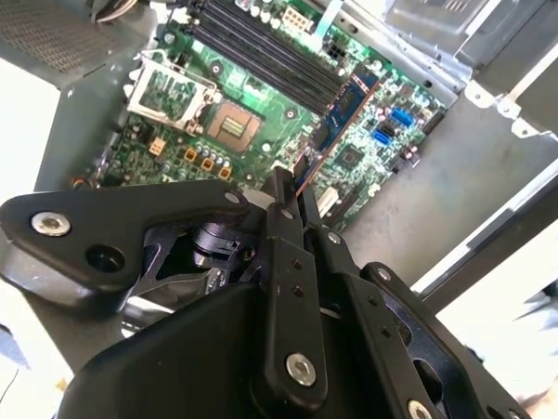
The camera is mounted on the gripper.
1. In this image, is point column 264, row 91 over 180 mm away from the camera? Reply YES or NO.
YES
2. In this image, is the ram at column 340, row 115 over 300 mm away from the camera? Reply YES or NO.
NO
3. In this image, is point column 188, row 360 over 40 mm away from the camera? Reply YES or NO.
YES
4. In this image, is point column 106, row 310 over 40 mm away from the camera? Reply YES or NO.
YES
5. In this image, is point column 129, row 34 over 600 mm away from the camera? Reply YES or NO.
NO
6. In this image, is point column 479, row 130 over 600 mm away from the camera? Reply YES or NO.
NO
